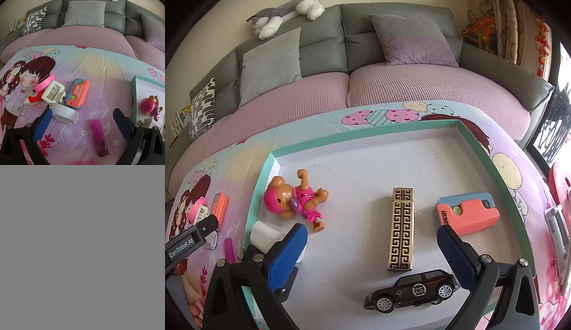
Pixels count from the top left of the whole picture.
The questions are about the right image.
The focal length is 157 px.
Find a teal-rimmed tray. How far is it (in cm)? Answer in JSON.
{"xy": [368, 130], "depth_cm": 20.1}
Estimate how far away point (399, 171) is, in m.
0.186
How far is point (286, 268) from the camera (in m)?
0.071
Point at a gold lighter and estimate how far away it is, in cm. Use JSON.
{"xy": [401, 228], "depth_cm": 13.0}
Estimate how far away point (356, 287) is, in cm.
11.6
